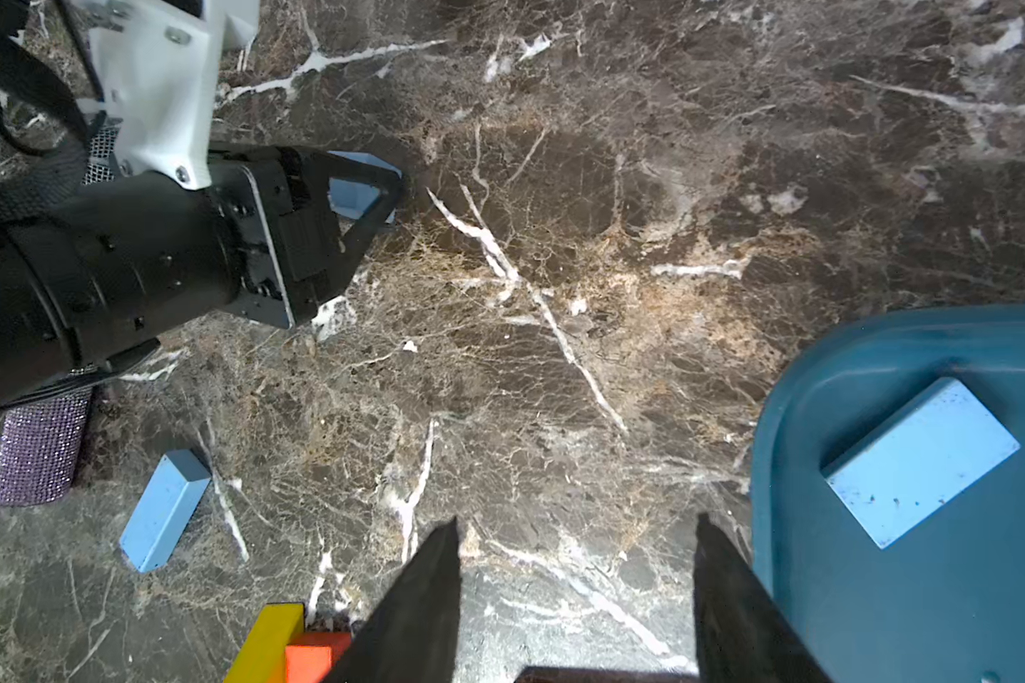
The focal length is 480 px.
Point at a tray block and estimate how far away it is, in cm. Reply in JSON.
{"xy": [919, 459], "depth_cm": 17.8}
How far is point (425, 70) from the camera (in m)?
0.296
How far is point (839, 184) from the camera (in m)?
0.217
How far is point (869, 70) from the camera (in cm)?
22.0
